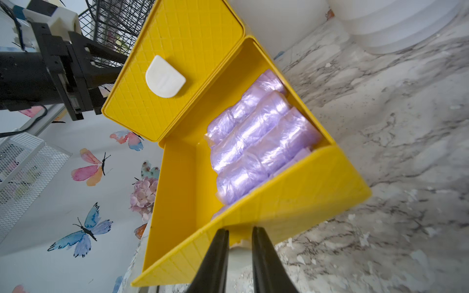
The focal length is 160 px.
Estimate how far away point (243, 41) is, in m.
0.162
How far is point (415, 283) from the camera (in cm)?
11.4
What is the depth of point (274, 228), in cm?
10.0
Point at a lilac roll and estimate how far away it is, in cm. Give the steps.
Location: (272, 107)
Edges: (213, 168), (284, 97)
Span in pixels = sqrt((284 - 213)^2 + (168 - 97)^2) = 100 px
Physical span ≈ 9.8 cm
Depth = focal length * physical span / span in pixels = 160 * 9.8 / 100 = 15.7 cm
